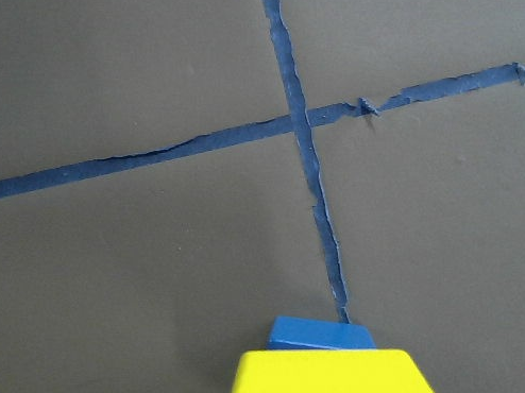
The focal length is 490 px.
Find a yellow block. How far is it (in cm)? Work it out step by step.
Pixel: (372, 387)
Opposite edges: (233, 388), (429, 388)
Apparent size = 429 - 233 = 196 px
Real size ~ 5.1 cm
Distance = focal length * real size / apparent size = 490 * 5.1 / 196 = 12.8 cm
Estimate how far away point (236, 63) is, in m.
0.28
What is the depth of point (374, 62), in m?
0.28
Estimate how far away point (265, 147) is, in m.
0.28
